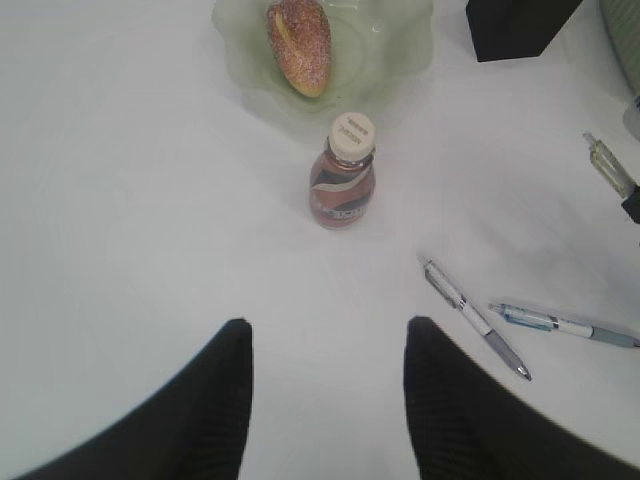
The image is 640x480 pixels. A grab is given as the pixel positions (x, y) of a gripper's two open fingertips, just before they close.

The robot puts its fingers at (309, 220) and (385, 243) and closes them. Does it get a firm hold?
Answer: No

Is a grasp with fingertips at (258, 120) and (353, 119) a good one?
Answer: No

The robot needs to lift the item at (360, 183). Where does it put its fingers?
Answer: [[310, 153], [386, 169]]

